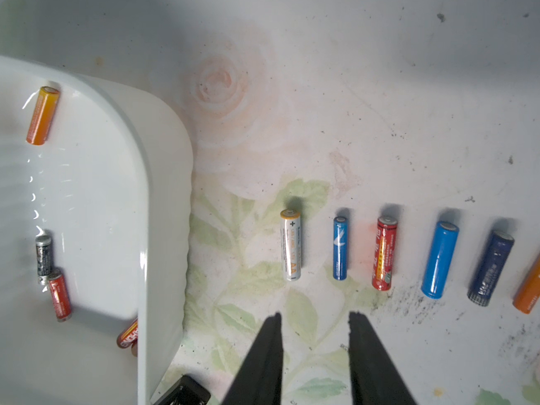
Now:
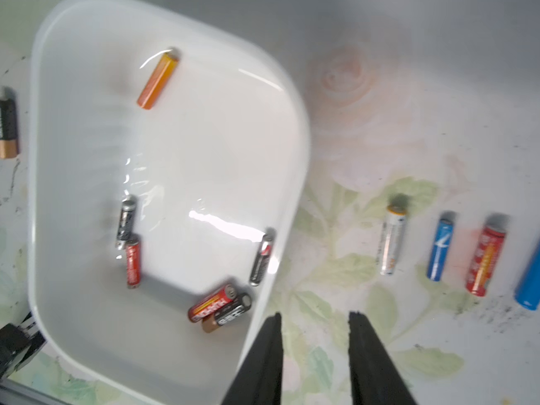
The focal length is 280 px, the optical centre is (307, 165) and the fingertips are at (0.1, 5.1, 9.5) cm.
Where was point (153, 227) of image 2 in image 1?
[72, 258]
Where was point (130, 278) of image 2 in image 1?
[59, 312]
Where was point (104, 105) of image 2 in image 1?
out of view
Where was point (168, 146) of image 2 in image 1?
[68, 177]
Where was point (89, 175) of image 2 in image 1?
out of view
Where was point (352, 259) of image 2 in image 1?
[263, 267]
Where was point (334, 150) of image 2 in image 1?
[223, 161]
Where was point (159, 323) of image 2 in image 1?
[92, 353]
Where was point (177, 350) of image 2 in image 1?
[110, 379]
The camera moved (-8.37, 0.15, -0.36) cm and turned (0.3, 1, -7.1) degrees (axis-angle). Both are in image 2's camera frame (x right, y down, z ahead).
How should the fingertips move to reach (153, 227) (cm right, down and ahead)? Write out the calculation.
Match in image 1: (72, 258)
Lens distortion: small
Without the rotation = (72, 258) rotated by (-0.3, -1, 7.1) degrees = (53, 230)
Disparity in x = 53 - 153 = -100 px
Pixels from centre = 53 - 307 = -254 px
Depth = (focal length * move right - pixels from centre * move ahead) / disparity = (280 * (-8.37) - (-254) * (-0.36)) / (-100) = (-2343.6 - 91.44) / (-100) = -2435.04 / (-100) = 24.4 cm
Right of the camera ~ -13.4 cm
Down from the camera ~ 5.0 cm
From the fingertips = (right, down, depth) - fingertips = (-13.4, 5.0, 24.4) - (0.1, 5.1, 9.5) = (-13.5, -0.1, 14.9) cm
If I closed now, would that point be between the fingertips? no
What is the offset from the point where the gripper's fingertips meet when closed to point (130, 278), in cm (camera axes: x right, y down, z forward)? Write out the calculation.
Match in image 1: (59, 312)
Lens distortion: small
Without the rotation = (59, 312) rotated by (-0.3, -1, 7.1) degrees = (33, 284)
Disparity in x = 33 - 130 = -97 px
Pixels from centre = 33 - 307 = -274 px
Depth = (focal length * move right - pixels from centre * move ahead) / disparity = (280 * (-8.37) - (-274) * (-0.36)) / (-97) = (-2343.6 - 98.64) / (-97) = -2442.24 / (-97) = 25.2 cm
Right of the camera ~ -15.9 cm
Down from the camera ~ 9.5 cm
From the fingertips = (right, down, depth) - fingertips = (-15.9, 9.5, 25.2) - (0.1, 5.1, 9.5) = (-16.0, 4.4, 15.7) cm
If I closed now, would that point be between the fingertips? no
